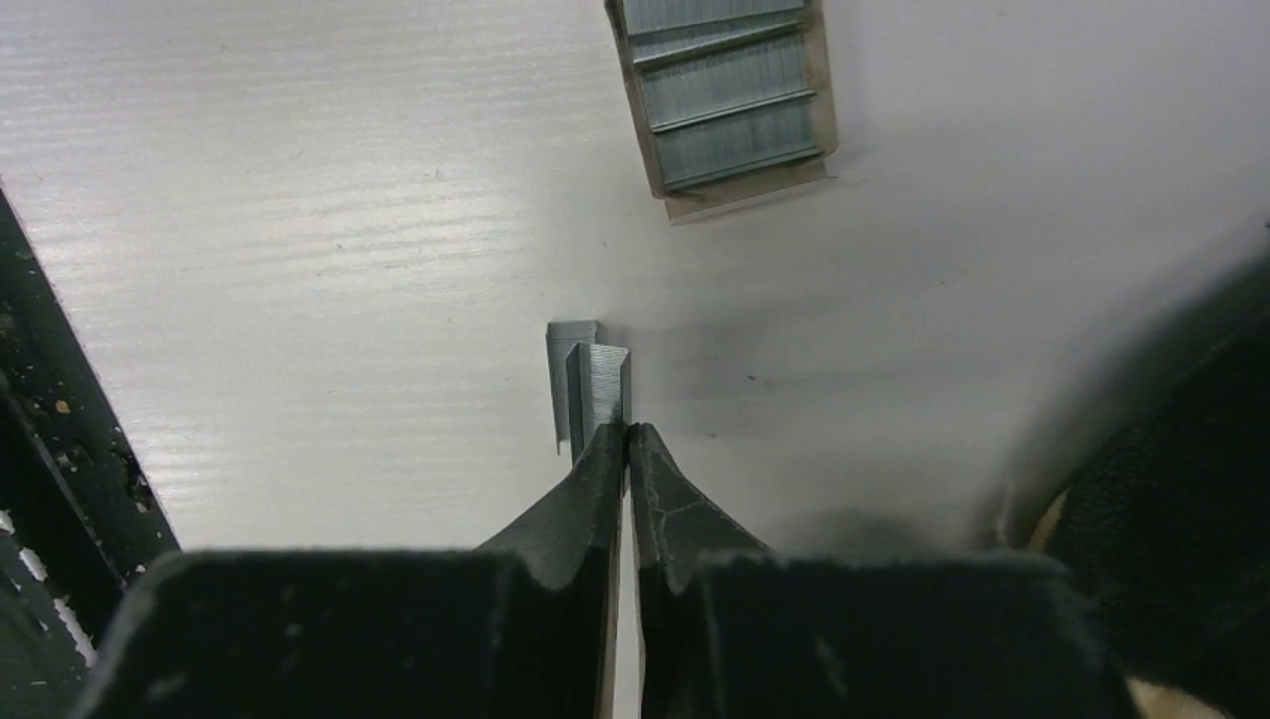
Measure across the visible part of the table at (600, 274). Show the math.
Physical size: about 29.7 cm
Edge pixels: (48, 274), (1224, 274)
Apparent size = 1224 - 48 = 1176 px
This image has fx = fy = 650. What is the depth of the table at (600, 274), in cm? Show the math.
Depth = focal length * physical size / apparent size = 650 * 29.7 / 1176 = 16.4 cm
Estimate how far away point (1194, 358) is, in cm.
17.9
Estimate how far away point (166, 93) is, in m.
0.139
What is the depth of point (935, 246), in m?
0.161
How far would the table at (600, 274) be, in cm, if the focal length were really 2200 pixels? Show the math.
Depth = focal length * physical size / apparent size = 2200 * 29.7 / 1176 = 55.6 cm
